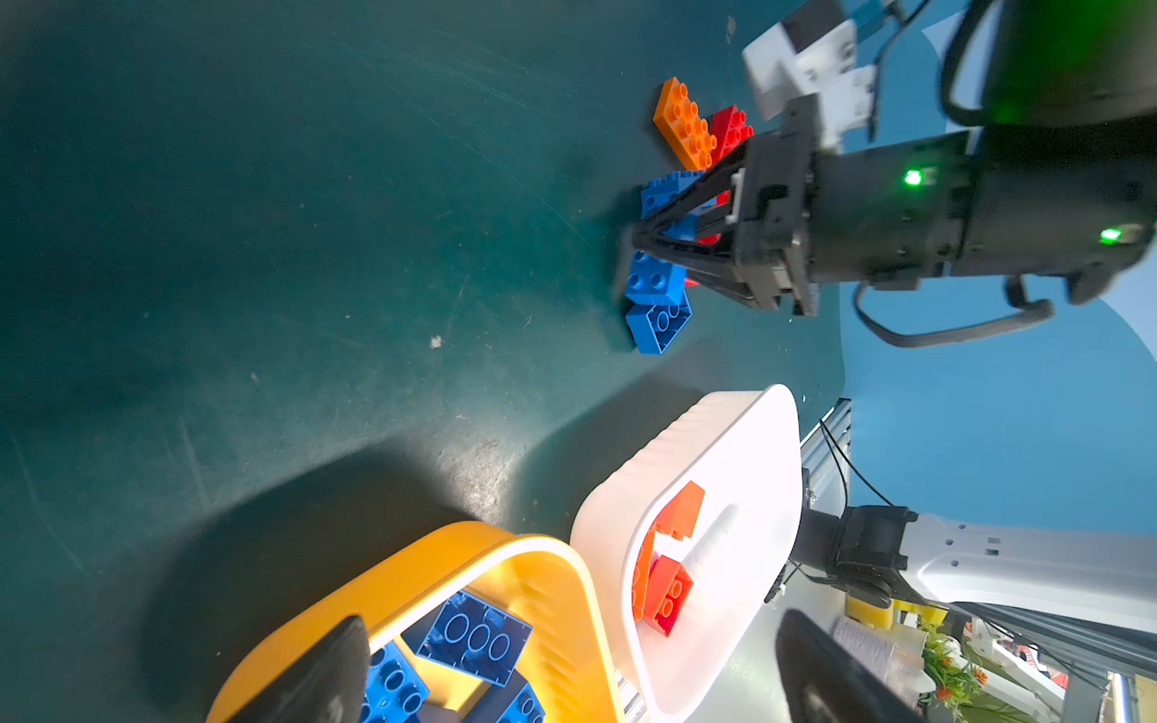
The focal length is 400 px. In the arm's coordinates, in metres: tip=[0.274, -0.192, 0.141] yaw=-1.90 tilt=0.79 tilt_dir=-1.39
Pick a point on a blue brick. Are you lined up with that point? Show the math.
Blue brick: pixel (467, 636)
Going straight down, the gripper lands at: (384, 484)
Gap right in the picture ≈ 0.031 m
Gap up in the picture ≈ -0.074 m
Picture right, in the arm's axes = (cos(yaw), sin(yaw)) = (cos(-1.90), sin(-1.90)) = (-0.323, -0.946)
Picture up, in the arm's axes = (-sin(yaw), cos(yaw)) = (0.946, -0.323)
Move = gap right × picture right + gap up × picture up = 0.031 × (-0.323, -0.946) + (-0.074) × (0.946, -0.323) = (-0.080, -0.005) m
Goal = tip + move = (0.274, -0.192) + (-0.080, -0.005) = (0.194, -0.197) m
Distance to move = √((-0.080)² + (-0.005)²) = 0.080 m
Lined up (within 0.02 m)? 0.080 ≥ 0.02, so no
